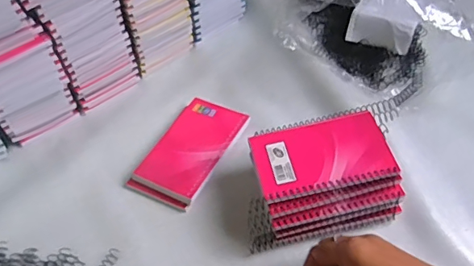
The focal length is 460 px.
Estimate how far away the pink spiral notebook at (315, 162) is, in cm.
45.0
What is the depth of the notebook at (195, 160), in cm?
53.4
